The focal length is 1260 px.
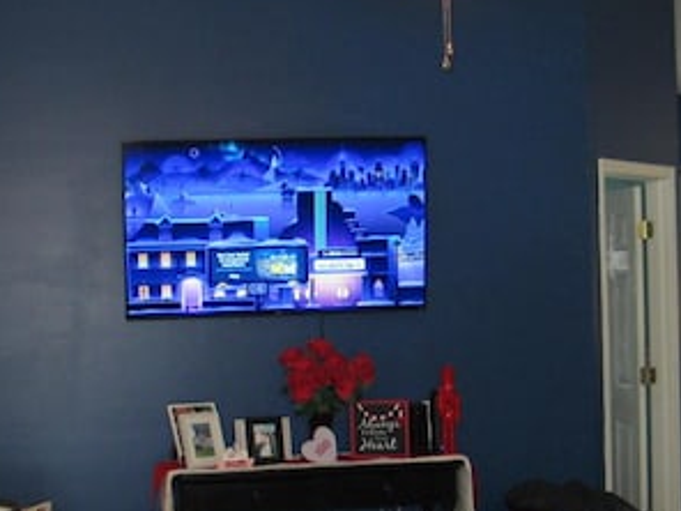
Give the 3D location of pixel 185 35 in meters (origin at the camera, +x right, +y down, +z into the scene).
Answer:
(-0.66, -0.92, 5.41)

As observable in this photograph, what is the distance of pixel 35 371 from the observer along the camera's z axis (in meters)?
5.26

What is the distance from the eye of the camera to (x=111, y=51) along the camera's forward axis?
5370mm

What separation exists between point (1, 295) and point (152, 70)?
1140mm

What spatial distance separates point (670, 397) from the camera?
19.3 ft

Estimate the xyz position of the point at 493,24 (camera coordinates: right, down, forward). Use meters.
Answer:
(0.67, -1.01, 5.59)

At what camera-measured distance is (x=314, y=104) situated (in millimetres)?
5475

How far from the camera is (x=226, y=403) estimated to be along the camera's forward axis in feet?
17.5

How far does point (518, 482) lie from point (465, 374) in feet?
1.76

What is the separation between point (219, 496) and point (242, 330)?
0.80 meters

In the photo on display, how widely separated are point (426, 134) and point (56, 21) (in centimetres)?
163

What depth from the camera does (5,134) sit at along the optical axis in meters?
5.31

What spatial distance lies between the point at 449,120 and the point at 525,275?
0.75 meters

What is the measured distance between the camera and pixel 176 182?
5.29m

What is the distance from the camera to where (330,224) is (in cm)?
537

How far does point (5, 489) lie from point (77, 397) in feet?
1.57

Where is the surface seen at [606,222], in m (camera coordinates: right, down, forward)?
(1.25, -0.15, 5.91)

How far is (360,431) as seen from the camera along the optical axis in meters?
5.15
